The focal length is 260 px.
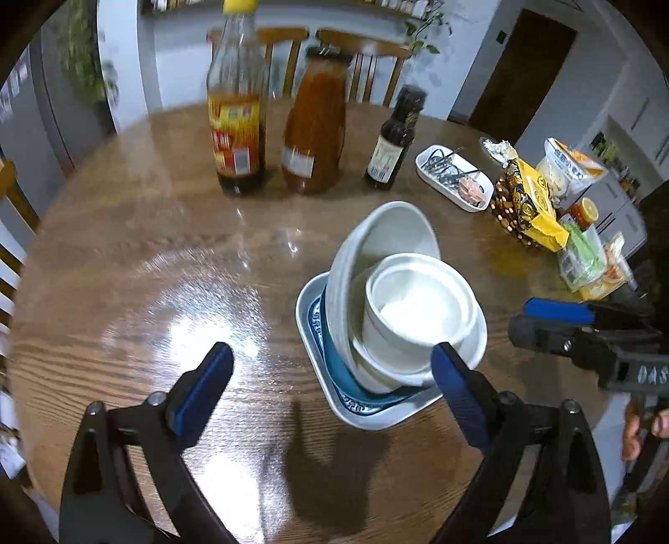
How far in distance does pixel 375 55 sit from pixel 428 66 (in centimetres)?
45.5

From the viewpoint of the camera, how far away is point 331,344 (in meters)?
0.20

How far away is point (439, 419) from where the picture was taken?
0.21 m

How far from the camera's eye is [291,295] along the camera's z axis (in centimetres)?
25.0

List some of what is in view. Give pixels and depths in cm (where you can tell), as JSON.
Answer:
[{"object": "big white bowl", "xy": [388, 234], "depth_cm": 19.5}, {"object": "yellow snack bag", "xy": [529, 201], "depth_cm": 32.7}, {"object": "white rectangular plate", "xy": [359, 411], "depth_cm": 19.4}, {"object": "dark blue plate", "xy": [341, 372]}, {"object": "round wooden table", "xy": [125, 234], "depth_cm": 24.3}, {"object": "vinegar bottle", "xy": [238, 121], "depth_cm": 21.0}]

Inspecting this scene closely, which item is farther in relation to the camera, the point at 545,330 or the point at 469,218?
the point at 469,218

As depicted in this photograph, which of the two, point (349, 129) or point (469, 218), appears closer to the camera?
point (469, 218)

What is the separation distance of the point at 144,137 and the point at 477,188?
64.3 centimetres

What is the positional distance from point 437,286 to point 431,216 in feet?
0.64

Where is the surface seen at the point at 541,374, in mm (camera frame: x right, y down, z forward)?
(287, 140, 250)

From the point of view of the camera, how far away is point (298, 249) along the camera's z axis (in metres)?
0.28

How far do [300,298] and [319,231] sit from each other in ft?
0.33

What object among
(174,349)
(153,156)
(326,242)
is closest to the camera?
(174,349)

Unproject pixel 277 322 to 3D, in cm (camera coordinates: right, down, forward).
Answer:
(-5.5, 4.6, 23.3)

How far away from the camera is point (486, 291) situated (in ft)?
0.99

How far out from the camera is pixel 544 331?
112mm

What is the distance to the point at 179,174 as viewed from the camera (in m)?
0.31

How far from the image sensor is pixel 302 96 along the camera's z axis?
21.7cm
